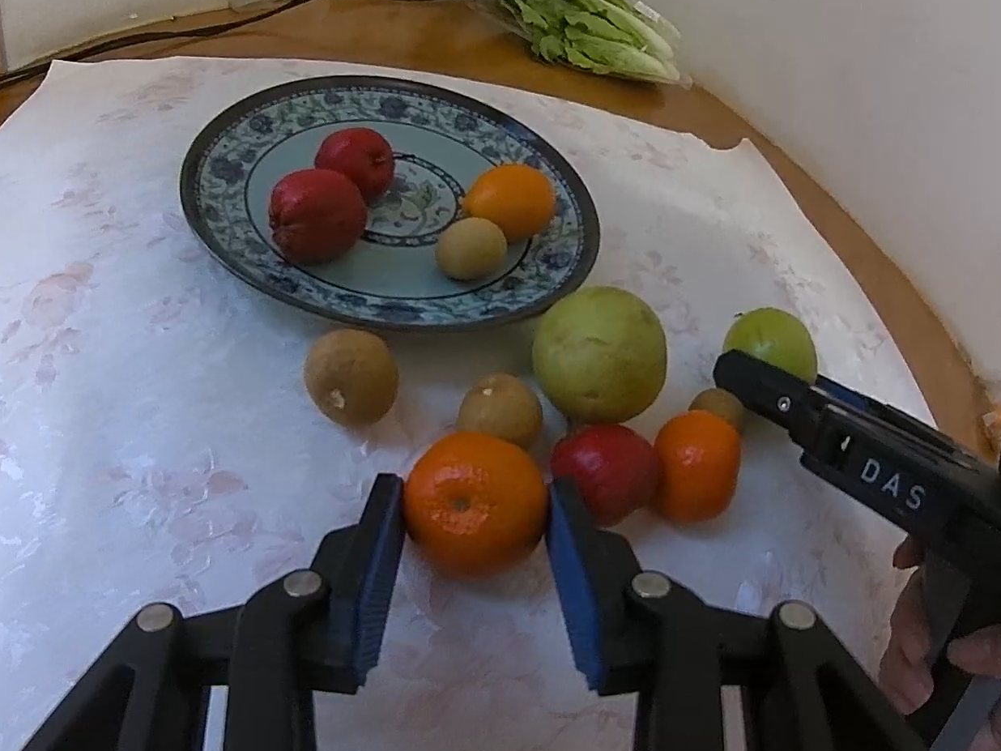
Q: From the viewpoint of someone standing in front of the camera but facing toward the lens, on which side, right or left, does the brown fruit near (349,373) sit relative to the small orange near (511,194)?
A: right
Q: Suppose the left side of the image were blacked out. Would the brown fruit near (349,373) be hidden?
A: yes
